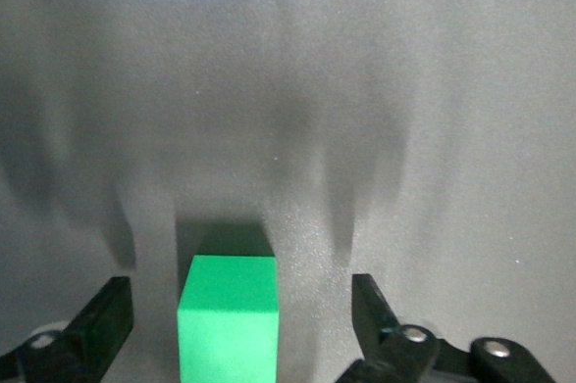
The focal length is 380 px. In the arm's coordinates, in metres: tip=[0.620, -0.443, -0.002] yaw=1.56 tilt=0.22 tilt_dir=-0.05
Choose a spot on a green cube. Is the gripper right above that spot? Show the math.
Green cube: at (230, 319)
Spot straight below the gripper: (243, 300)
Gap right in the image ≈ -0.001 m
Gap up in the image ≈ 0.021 m, ignoring height (the point only appears below the landing spot because of the viewpoint)
Image right, in the arm's axes = (cos(yaw), sin(yaw)) = (cos(1.56), sin(1.56)) = (0.011, 1.000)
Image up, in the arm's axes = (-sin(yaw), cos(yaw)) = (-1.000, 0.011)
Move = gap right · image right + gap up · image up = -0.001 · (0.011, 1.000) + 0.021 · (-1.000, 0.011) = (-0.021, -0.001) m
New position = tip + move = (0.620, -0.443) + (-0.021, -0.001) = (0.599, -0.444) m
Length of the move = √((-0.021)² + (-0.001)²) = 0.021 m
Lined up (within 0.02 m)? 0.021 ≥ 0.02, so no
